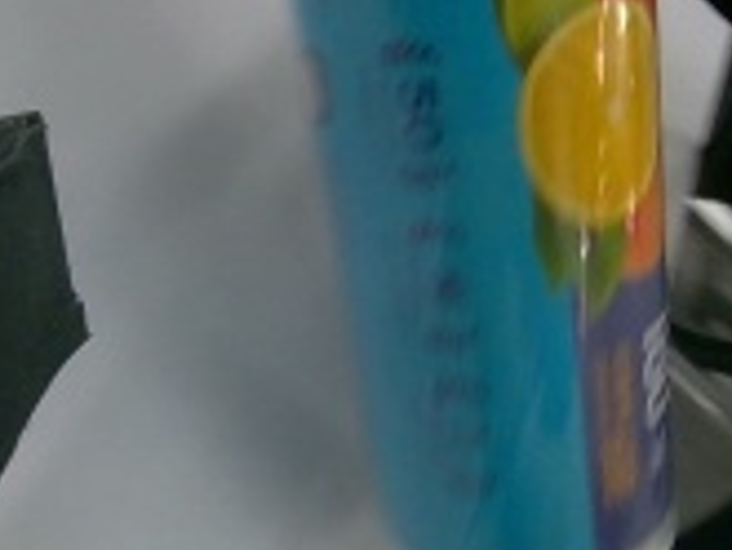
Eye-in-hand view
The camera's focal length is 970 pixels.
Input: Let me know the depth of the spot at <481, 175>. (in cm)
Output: 14.4 centimeters
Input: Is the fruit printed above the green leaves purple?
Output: No, the fruit above the leaves is yellow-orange.
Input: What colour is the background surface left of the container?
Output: Light grey or white
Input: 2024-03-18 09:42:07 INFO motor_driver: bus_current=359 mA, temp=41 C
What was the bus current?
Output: The bus current was 359 mA.
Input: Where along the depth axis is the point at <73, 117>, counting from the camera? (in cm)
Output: 23.2 centimeters
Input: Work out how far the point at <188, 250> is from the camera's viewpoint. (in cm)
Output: 23.3 centimeters
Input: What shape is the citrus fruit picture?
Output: It is a rounded oval.
